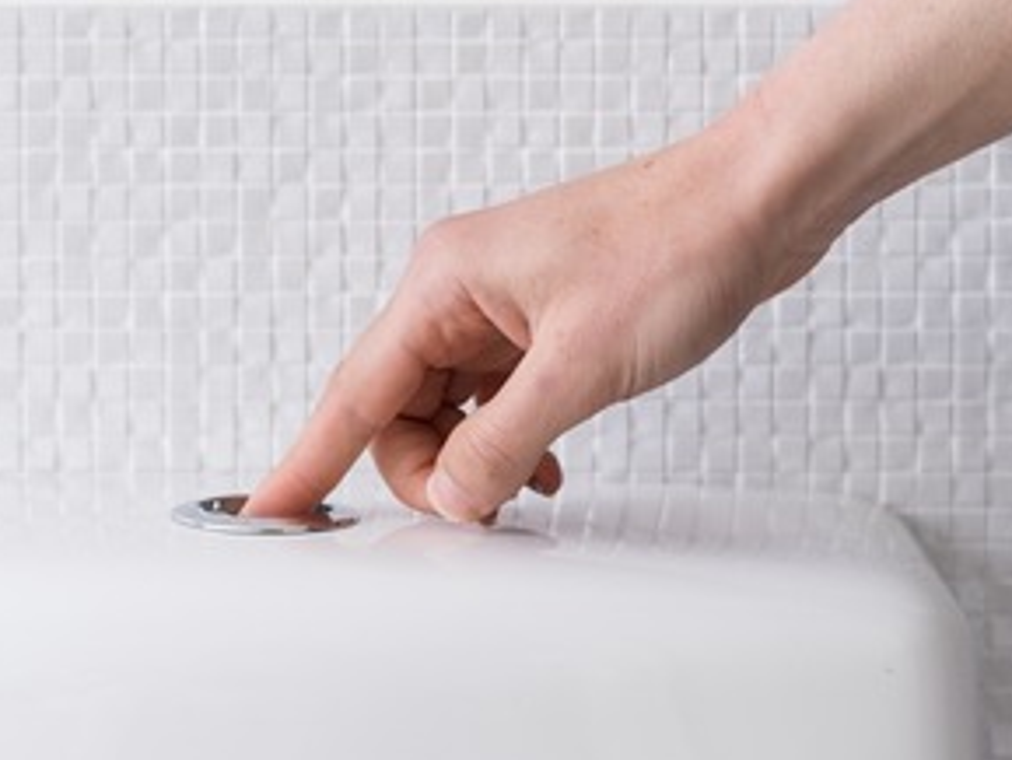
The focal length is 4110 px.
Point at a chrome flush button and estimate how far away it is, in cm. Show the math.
Position in the image: (250, 523)
Endpoints: (176, 513), (351, 523)
Apparent size = sqrt((351 - 176)**2 + (523 - 513)**2) = 175 px
Real size ~ 4.7 cm
Depth = focal length * real size / apparent size = 4110 * 4.7 / 175 = 110.4 cm
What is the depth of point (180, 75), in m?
1.159
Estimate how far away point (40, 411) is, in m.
1.165
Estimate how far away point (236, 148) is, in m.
1.160
